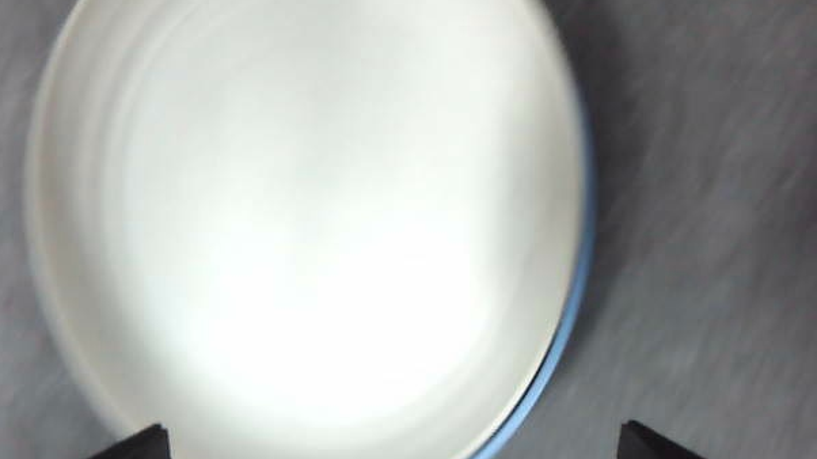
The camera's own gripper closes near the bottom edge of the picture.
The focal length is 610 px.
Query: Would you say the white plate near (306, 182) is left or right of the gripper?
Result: Left
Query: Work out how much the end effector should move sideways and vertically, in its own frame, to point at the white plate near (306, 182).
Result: 3.4 cm left, then 2.8 cm up
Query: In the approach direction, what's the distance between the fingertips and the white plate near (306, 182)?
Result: ~13.0 cm
